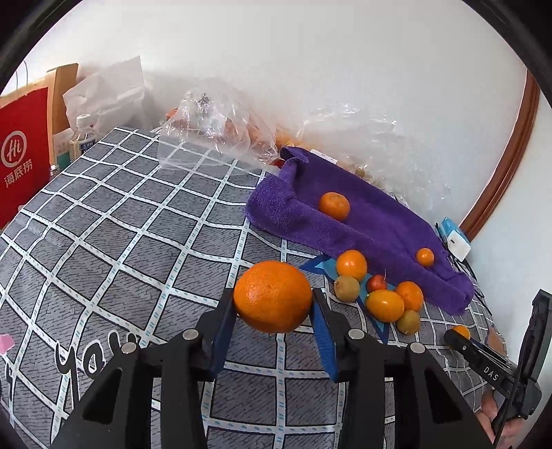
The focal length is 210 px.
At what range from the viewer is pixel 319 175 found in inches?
13.84

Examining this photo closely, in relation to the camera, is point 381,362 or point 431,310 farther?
point 431,310

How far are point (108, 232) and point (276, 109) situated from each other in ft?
1.432

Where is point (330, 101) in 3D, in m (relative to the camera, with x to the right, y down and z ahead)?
(0.133, -0.318, 0.401)

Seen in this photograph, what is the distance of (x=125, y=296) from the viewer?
0.111 metres

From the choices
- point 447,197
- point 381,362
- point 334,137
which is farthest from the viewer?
point 447,197

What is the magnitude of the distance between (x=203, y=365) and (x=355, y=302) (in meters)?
0.165

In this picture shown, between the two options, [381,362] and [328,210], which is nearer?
[381,362]

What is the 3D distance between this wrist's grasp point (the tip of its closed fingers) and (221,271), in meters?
0.046

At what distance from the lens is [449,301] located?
225 mm

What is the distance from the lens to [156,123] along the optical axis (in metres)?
0.445

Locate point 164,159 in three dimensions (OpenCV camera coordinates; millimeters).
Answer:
(-138, -103, 232)

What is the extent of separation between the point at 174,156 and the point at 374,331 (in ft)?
0.999

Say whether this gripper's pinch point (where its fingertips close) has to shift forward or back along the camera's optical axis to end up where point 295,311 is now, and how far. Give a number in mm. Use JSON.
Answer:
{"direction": "back", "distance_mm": 30}

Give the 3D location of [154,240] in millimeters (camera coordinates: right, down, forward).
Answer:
(-95, 1, 151)

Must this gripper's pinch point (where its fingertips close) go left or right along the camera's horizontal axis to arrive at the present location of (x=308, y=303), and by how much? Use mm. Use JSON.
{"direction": "right", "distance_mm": 19}

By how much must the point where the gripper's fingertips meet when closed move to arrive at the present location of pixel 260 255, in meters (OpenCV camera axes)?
(-0.010, -0.021, 0.050)

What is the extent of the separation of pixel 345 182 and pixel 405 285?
0.225 meters

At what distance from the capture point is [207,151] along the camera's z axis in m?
0.271

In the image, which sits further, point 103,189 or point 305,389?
point 103,189

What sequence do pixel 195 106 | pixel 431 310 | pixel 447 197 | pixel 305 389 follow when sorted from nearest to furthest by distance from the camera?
pixel 305 389 < pixel 431 310 < pixel 195 106 < pixel 447 197

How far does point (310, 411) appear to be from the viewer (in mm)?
97

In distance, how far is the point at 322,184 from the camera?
34.5 centimetres

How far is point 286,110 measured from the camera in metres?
0.423

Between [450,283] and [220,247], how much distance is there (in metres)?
0.362

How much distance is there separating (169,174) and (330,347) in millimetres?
237

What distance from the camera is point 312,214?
19.9 cm
